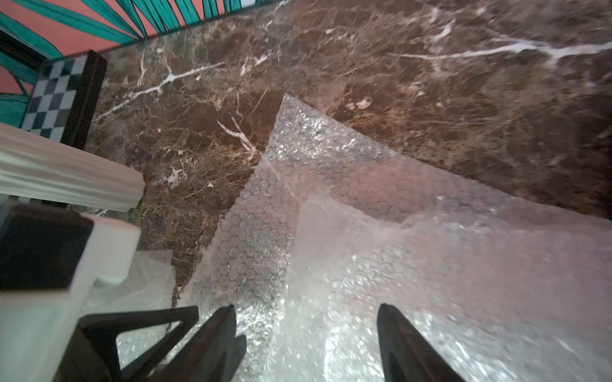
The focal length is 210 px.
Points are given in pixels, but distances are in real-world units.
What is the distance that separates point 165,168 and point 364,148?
0.271 metres

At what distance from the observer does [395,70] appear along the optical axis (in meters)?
0.237

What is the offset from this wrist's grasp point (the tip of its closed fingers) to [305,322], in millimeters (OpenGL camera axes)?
(2, -64, -113)

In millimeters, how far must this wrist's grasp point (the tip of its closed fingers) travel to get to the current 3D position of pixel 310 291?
124

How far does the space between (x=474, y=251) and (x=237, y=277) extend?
0.229 m

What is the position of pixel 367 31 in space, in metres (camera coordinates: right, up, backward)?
(0.077, 0.184, -0.257)

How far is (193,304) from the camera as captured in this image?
24.5cm

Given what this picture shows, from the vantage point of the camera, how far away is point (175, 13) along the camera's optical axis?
14.13 inches

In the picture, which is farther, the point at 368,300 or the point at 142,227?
the point at 142,227

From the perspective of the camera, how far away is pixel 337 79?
0.255 metres

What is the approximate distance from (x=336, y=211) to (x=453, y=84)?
169mm

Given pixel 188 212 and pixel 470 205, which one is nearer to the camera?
pixel 470 205

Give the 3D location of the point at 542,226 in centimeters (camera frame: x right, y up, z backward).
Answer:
(19.6, -2.3, -17.4)

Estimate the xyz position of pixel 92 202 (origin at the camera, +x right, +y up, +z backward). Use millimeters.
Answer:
(-248, -7, -252)

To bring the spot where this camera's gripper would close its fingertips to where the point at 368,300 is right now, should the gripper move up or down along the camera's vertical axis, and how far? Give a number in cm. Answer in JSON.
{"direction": "down", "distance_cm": 3.9}

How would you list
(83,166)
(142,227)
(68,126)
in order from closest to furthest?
1. (83,166)
2. (142,227)
3. (68,126)

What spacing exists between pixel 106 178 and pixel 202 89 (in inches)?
6.48

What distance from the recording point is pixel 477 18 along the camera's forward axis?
0.732 ft

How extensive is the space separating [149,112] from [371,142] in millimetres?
341

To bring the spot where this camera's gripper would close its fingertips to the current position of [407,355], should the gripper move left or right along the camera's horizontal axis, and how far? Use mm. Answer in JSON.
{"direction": "right", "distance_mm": 32}

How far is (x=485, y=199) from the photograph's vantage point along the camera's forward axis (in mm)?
189

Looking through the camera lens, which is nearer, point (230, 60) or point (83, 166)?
point (83, 166)

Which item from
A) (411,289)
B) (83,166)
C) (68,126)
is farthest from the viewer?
(68,126)

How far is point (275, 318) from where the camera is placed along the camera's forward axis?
0.217m

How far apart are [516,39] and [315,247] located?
27.5cm

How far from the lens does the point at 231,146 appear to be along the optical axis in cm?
27.8

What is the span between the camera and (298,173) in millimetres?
243
